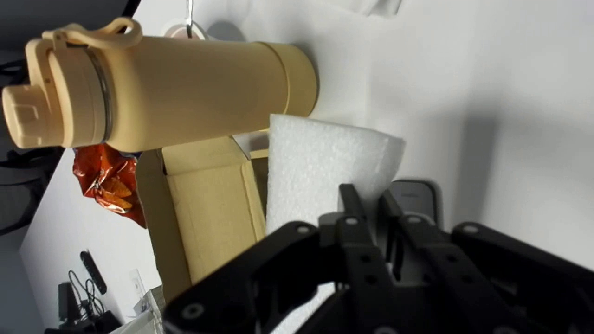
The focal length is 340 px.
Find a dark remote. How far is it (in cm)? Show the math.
Position in the image: (85, 255)
Edge pixels: (82, 251), (104, 293)
Size in pixels = sqrt((104 - 82)**2 + (293 - 251)**2) = 47 px
Actual size ~ 17.1 cm
Depth = focal length * actual size / size in pixels = 340 * 17.1 / 47 = 123.7 cm
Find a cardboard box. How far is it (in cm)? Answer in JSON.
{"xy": [198, 177], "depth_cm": 43.3}
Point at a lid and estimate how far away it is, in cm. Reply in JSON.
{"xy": [56, 108], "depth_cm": 22.0}
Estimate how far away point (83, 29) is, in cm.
22.6
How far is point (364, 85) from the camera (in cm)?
33.5
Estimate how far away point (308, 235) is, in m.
0.116
